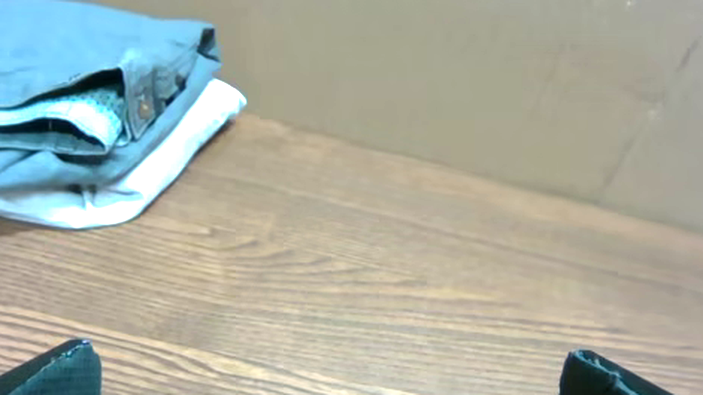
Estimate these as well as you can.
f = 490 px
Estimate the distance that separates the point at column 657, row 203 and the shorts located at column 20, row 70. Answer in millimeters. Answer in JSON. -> {"estimate_mm": 741}
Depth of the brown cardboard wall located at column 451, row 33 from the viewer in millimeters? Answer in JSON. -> {"estimate_mm": 553}
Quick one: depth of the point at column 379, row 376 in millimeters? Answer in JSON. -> {"estimate_mm": 312}
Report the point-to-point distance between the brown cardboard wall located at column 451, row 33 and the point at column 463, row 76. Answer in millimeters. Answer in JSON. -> {"estimate_mm": 54}
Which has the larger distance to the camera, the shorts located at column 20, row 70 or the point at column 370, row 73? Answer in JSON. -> {"estimate": "point at column 370, row 73"}
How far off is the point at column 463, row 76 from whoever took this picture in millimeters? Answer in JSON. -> {"estimate_mm": 579}
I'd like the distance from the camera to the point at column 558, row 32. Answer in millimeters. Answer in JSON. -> {"estimate_mm": 553}
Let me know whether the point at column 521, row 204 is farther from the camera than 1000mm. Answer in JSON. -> {"estimate": false}
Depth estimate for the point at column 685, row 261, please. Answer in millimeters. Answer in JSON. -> {"estimate_mm": 591}
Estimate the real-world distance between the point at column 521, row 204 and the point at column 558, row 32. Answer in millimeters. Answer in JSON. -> {"estimate_mm": 204}
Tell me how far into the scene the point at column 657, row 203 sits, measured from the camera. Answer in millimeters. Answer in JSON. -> {"estimate_mm": 672}
